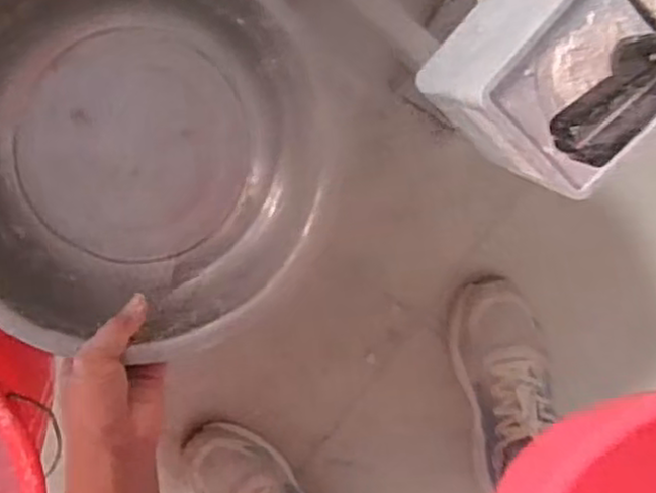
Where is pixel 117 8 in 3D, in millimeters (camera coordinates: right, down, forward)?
(-181, -205, 598)

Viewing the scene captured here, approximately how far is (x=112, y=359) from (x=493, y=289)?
1.699 ft

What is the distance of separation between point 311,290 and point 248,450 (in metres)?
0.211

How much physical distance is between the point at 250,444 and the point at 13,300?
0.410 m

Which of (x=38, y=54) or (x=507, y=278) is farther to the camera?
(x=507, y=278)

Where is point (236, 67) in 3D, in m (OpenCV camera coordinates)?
(-0.082, -0.160, 0.636)

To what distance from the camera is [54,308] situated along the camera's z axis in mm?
614

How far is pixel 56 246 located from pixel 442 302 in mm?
507

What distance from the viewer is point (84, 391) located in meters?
0.535

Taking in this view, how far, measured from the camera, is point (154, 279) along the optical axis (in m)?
0.652

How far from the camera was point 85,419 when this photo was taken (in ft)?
1.724

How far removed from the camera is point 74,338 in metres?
0.585

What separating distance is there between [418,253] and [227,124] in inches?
13.98

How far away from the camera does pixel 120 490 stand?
49.6 cm

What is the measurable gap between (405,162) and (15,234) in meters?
0.451

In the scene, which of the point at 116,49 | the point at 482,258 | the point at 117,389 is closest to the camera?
the point at 117,389

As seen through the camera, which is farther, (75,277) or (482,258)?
(482,258)

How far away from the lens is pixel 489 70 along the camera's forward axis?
13.94 inches

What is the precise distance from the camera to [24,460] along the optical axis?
1.905 ft

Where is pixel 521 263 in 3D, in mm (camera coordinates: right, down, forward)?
(234, 20, 929)

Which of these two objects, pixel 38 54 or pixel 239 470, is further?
pixel 239 470

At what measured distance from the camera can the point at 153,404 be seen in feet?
1.870

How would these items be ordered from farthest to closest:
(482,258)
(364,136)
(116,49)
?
(482,258) → (364,136) → (116,49)
